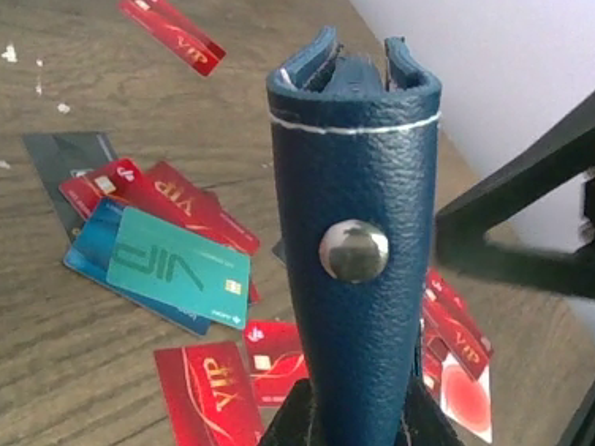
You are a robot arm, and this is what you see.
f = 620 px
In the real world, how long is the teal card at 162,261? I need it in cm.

8.5

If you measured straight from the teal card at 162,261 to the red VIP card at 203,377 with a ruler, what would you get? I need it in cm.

7.0

